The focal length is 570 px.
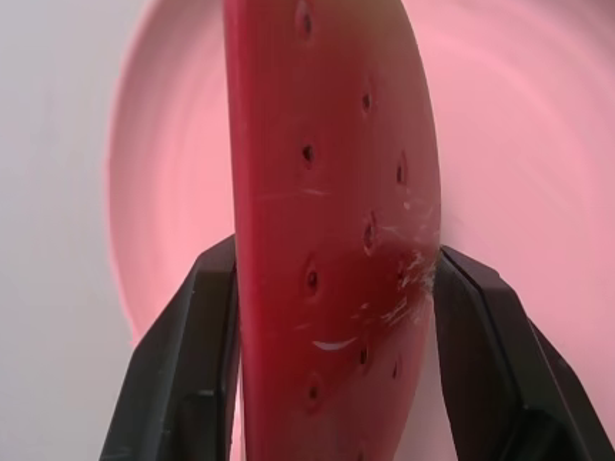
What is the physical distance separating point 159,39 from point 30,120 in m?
0.11

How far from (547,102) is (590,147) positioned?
0.048 ft

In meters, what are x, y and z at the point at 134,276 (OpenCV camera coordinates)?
(-0.063, 0.017, 0.205)

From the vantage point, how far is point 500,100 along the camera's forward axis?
14.1cm

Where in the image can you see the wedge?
(328,170)

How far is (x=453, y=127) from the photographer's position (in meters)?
0.15

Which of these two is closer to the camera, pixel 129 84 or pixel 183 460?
pixel 183 460

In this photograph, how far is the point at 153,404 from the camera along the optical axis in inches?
3.07

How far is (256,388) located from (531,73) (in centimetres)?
10.5

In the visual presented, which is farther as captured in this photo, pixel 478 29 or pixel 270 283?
pixel 478 29

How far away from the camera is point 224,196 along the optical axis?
0.19 meters

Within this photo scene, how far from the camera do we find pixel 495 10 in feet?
0.46

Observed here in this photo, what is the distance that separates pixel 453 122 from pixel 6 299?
10.23 inches

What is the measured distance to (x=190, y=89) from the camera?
0.617 ft

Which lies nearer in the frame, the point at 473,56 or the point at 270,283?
the point at 270,283

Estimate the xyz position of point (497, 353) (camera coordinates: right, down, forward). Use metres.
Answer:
(0.030, 0.019, 0.090)

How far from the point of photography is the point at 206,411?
7.8cm

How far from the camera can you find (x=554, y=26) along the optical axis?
0.13m
